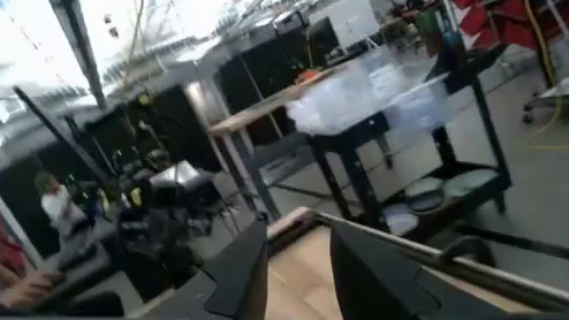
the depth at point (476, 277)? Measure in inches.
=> Approximately 21.5in
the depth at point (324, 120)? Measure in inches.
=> Approximately 71.4in
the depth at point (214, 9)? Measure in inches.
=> Approximately 144.8in
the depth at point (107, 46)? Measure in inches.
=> Approximately 138.2in
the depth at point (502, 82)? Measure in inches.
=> Approximately 156.1in
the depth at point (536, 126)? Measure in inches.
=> Approximately 110.1in
